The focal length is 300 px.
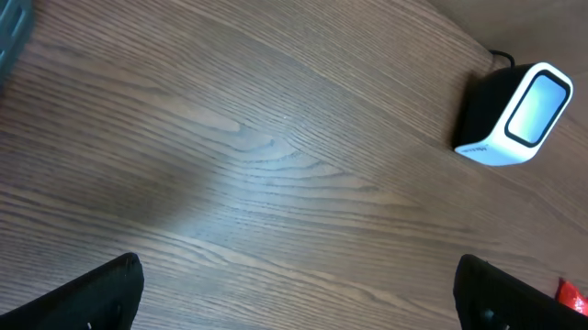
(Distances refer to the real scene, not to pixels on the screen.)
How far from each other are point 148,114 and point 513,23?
0.452 metres

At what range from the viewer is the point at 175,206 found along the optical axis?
28.3 centimetres

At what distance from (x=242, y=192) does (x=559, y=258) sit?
58.1 cm

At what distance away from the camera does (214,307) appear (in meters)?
0.301

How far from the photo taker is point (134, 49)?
26.5cm

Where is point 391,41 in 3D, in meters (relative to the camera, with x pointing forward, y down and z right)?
(0.370, -0.155, 0.120)

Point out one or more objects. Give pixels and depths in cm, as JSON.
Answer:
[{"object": "scanner", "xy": [514, 115], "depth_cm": 35.4}]

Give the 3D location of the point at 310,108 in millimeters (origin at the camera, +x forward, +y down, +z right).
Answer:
(332, -64, 16)

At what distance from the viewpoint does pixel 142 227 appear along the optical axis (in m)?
0.274

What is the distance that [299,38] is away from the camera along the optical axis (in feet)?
1.064

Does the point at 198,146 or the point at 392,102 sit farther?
the point at 392,102

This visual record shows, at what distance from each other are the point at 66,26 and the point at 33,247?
18.6 cm

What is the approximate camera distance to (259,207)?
12.38 inches

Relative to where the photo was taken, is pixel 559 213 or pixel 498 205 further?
pixel 559 213

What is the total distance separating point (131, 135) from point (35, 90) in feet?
0.254

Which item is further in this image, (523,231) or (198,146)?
(523,231)

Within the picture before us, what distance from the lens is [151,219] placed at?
0.276 metres

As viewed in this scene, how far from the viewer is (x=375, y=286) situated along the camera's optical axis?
1.230ft
